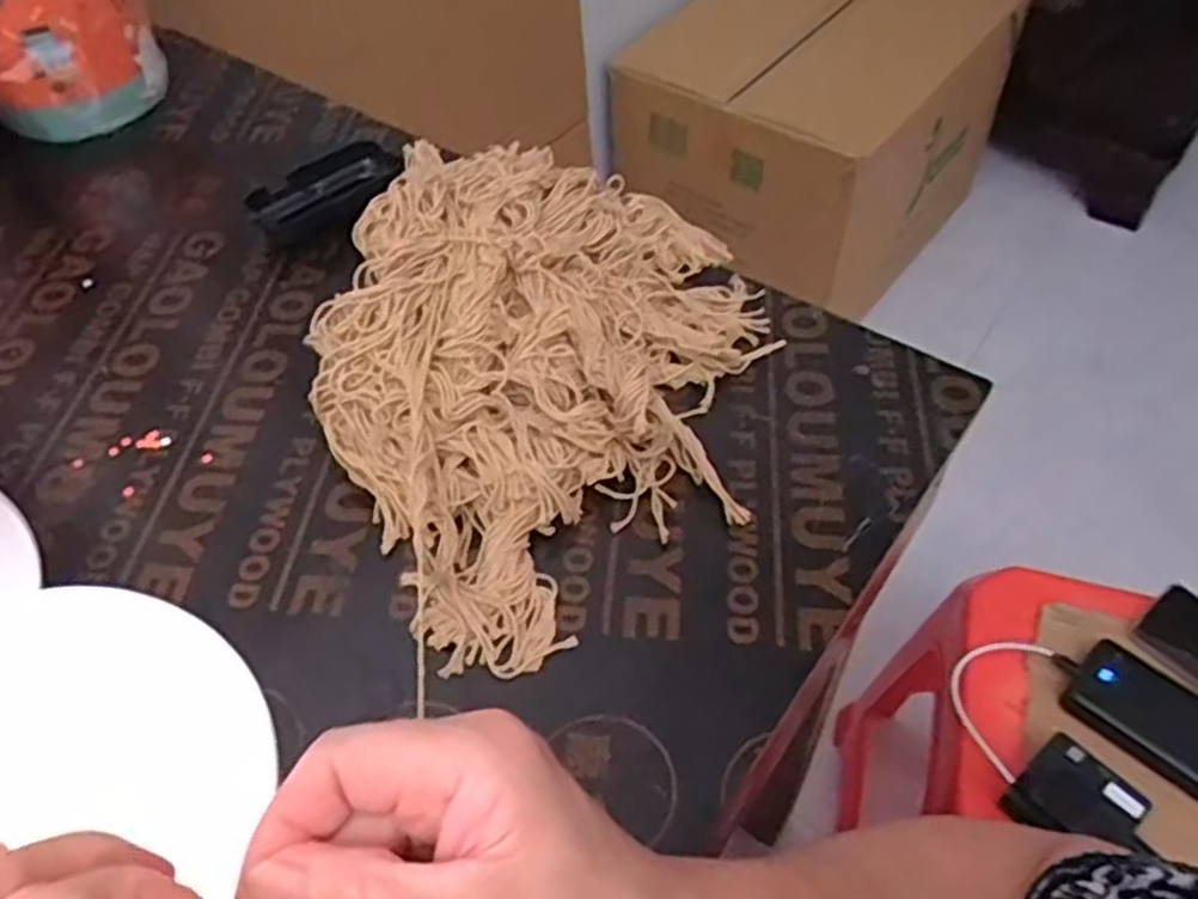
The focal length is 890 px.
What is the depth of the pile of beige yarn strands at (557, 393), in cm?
51.7
